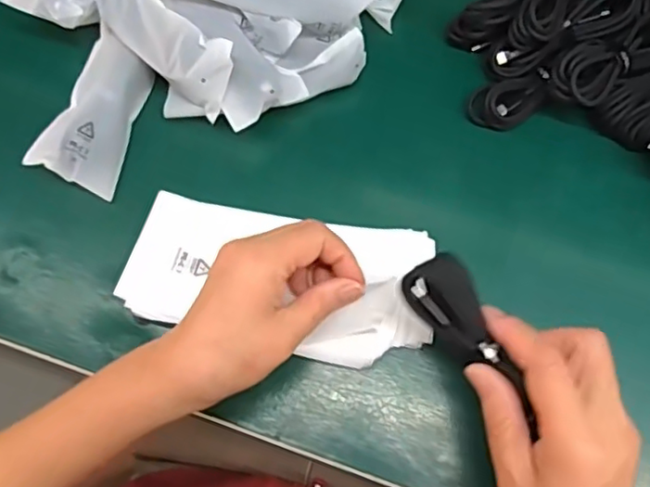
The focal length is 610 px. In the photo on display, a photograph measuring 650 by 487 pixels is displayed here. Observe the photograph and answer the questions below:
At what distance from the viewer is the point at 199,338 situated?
1.064 ft

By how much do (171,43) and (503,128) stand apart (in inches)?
9.53

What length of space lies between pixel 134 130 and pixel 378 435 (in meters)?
0.271

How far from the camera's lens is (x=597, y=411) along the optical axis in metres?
0.295

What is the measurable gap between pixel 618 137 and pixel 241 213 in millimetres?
271

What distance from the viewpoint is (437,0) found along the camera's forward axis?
477 mm

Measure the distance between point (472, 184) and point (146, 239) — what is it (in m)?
0.233

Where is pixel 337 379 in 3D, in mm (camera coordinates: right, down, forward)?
(9, 85, 397)

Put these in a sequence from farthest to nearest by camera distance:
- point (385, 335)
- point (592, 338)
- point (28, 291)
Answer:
point (28, 291) → point (385, 335) → point (592, 338)

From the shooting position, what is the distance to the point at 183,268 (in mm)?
397

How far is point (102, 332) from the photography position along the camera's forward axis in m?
0.413

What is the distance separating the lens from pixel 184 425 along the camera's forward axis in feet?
1.532

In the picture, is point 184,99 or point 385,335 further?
point 184,99

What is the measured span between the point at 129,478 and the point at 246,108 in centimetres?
26.3

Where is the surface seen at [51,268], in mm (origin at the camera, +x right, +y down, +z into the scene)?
(-185, 15, 429)

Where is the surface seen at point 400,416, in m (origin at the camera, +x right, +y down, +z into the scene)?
(0.047, 0.106, 0.391)

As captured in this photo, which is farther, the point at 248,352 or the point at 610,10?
the point at 610,10

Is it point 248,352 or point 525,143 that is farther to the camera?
point 525,143

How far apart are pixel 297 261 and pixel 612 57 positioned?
0.266 metres

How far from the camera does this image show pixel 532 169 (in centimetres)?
43.3

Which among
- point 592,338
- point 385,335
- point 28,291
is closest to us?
point 592,338

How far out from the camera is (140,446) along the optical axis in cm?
45.1

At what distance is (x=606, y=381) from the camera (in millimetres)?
303
